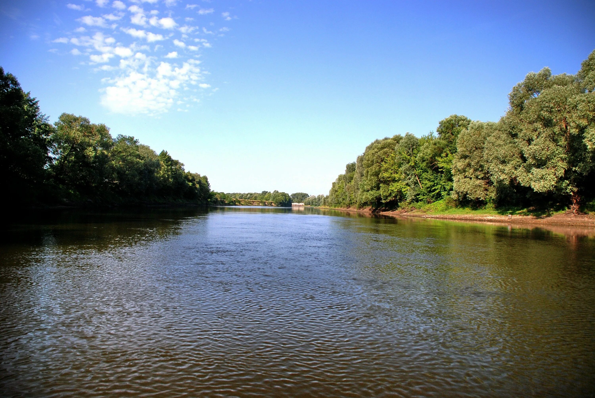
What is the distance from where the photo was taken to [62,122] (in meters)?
63.7

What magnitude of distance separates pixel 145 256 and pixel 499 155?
41.9m

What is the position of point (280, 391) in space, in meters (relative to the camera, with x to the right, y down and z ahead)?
(-0.23, 2.58, 4.52)

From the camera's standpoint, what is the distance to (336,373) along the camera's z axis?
16.4ft

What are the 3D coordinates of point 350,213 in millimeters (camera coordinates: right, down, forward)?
(11937, 3395, 76750)

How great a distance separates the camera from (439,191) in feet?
215

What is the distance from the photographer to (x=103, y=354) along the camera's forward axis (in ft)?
18.0

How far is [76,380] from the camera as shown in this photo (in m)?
4.69

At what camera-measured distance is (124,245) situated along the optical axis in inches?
672

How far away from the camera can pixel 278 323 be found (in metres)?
6.95

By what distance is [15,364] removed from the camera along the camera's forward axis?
16.7 ft

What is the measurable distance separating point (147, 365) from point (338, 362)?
294 cm

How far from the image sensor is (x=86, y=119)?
68.4 metres

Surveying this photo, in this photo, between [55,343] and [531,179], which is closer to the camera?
[55,343]

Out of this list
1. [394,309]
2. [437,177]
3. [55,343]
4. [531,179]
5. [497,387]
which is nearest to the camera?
[497,387]

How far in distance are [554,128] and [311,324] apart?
127 ft

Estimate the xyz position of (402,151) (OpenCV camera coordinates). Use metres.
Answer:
(22.81, -10.28, 73.25)

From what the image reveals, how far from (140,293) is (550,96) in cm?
4133

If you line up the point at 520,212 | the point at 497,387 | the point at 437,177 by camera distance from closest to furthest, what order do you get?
the point at 497,387, the point at 520,212, the point at 437,177

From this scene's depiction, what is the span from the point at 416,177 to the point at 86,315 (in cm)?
6772

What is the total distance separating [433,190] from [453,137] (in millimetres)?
10600

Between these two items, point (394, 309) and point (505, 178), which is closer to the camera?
point (394, 309)
